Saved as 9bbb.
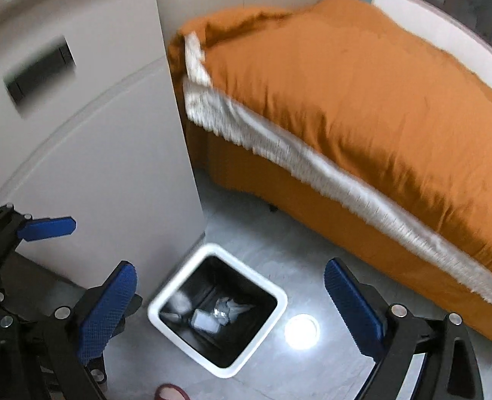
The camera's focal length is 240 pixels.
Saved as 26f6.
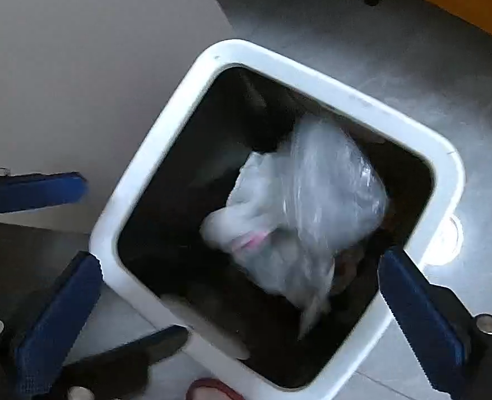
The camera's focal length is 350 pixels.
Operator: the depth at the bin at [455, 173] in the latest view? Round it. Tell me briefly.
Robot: Around 19 cm.
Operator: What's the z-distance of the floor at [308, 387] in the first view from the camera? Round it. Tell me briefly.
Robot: Estimated at 53 cm.
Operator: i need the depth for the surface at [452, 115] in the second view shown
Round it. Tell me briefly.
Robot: Roughly 46 cm from the viewpoint.
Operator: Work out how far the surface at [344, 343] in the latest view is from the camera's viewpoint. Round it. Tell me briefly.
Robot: Close to 19 cm.
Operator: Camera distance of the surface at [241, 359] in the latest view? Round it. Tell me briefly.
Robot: Roughly 22 cm.
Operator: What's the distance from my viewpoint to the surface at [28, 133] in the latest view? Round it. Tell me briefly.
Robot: It's about 25 cm away.
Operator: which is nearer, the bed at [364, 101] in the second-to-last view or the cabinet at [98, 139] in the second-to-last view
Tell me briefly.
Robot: The cabinet is nearer.
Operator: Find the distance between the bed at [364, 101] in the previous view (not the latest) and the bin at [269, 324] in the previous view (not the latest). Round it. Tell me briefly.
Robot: roughly 48 cm
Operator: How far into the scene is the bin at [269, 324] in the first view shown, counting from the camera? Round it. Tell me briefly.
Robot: Depth: 39 cm.
